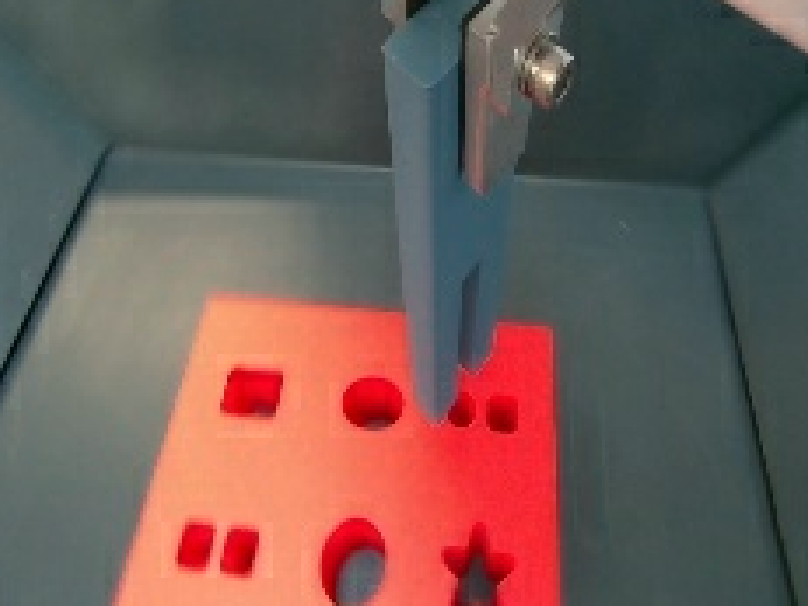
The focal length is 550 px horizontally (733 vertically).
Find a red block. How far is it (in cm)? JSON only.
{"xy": [299, 453], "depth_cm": 31.7}
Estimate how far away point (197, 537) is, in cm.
30.5
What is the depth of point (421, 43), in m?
0.12
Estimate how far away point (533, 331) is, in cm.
35.1
